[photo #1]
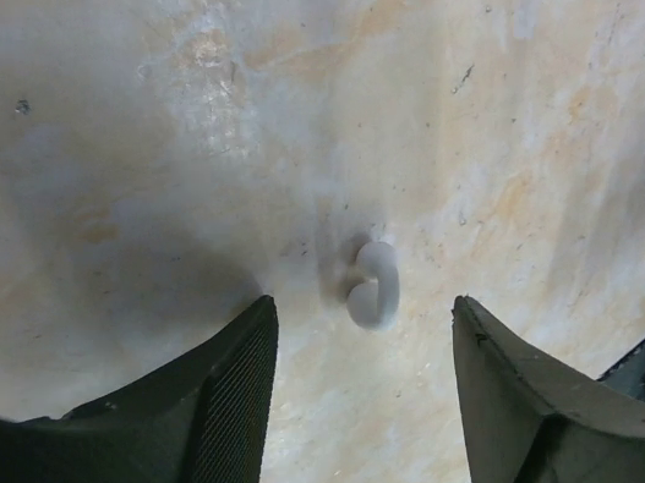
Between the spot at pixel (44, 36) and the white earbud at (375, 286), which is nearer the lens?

the spot at pixel (44, 36)

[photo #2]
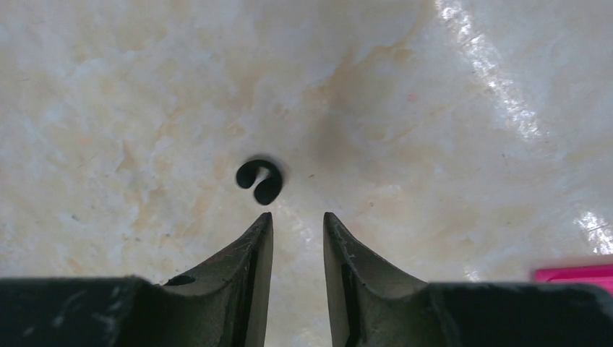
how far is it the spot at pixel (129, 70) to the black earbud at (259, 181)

96 millimeters

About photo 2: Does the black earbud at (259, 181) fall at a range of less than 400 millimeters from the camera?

yes

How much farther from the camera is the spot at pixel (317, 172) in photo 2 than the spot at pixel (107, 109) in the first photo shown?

63 millimeters

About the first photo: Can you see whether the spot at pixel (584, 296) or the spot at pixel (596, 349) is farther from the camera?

the spot at pixel (596, 349)

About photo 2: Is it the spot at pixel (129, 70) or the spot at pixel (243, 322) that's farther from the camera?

the spot at pixel (129, 70)

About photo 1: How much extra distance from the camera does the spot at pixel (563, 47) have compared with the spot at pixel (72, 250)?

71 millimeters

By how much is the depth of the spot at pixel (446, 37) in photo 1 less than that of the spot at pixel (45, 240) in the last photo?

110 millimeters

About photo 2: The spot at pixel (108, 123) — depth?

195 millimeters

